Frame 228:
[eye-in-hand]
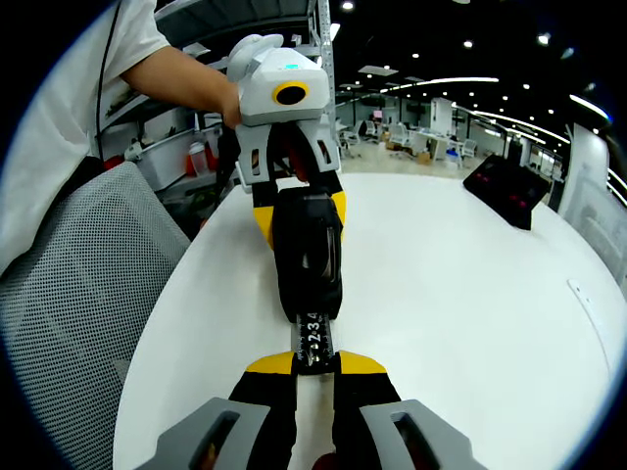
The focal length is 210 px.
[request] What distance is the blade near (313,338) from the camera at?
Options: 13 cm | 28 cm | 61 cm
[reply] 13 cm
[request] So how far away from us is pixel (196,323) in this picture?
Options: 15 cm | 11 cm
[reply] 15 cm
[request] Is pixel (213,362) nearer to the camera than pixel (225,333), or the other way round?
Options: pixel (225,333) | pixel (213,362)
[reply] pixel (213,362)
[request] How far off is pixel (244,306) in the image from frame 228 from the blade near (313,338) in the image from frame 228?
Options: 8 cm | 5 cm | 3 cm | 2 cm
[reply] 8 cm
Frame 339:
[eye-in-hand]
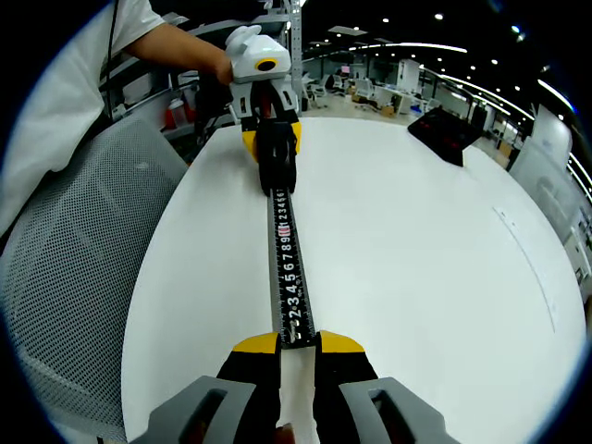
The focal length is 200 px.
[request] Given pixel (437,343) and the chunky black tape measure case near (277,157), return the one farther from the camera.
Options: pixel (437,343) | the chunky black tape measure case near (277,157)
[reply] the chunky black tape measure case near (277,157)
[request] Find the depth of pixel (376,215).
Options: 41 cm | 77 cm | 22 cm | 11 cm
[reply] 22 cm
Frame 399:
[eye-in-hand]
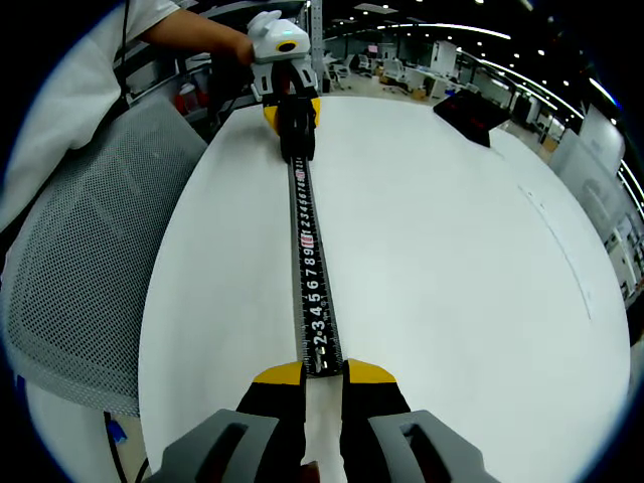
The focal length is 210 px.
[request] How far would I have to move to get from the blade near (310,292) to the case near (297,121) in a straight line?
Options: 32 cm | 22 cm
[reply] 22 cm
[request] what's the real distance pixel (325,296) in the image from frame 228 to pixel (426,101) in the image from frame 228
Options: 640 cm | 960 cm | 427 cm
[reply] 640 cm
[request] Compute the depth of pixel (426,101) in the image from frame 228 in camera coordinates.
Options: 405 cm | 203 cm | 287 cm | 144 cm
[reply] 405 cm
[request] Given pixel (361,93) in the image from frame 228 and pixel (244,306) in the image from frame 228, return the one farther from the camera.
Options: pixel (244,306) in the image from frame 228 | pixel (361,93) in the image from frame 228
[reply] pixel (361,93) in the image from frame 228
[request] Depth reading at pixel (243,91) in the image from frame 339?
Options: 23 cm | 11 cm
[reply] 23 cm
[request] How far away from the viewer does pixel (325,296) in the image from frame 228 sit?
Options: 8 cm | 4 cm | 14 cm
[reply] 14 cm
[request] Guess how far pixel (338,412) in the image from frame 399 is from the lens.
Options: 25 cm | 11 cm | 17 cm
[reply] 11 cm
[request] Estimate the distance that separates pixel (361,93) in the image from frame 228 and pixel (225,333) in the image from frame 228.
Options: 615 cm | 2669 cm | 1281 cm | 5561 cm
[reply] 615 cm
